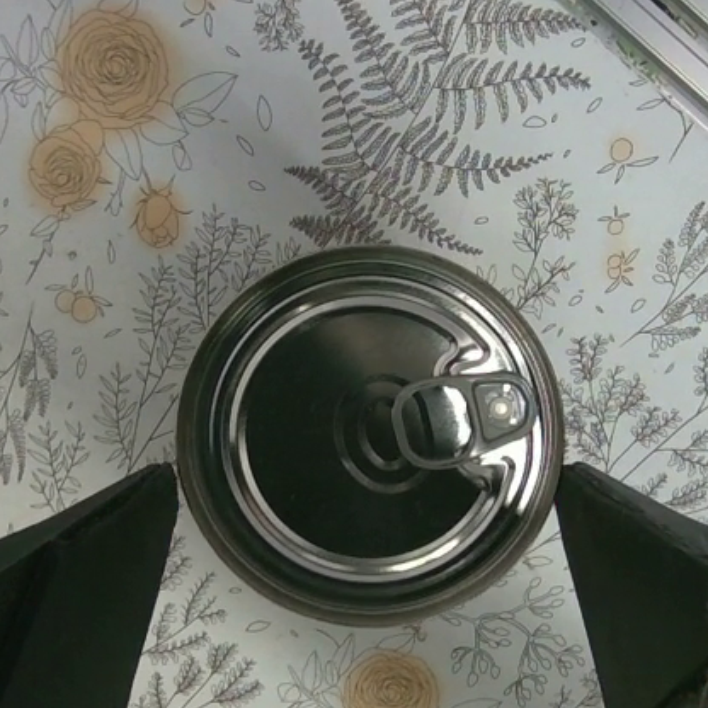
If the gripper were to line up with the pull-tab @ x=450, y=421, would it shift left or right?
right
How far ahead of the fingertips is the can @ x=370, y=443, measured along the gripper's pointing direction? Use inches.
0.3
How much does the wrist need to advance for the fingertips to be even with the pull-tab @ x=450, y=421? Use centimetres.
1.0
